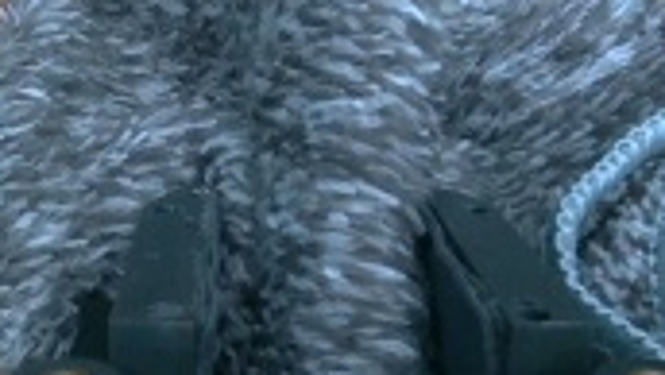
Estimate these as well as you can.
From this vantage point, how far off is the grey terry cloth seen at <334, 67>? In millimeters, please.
96 mm.
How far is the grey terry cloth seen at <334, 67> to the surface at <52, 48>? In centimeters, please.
4.0 cm.
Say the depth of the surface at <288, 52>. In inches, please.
3.8 in.
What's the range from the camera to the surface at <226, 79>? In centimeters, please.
10.8 cm.
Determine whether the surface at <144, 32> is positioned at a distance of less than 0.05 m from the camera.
No.
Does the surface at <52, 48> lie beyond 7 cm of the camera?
Yes.
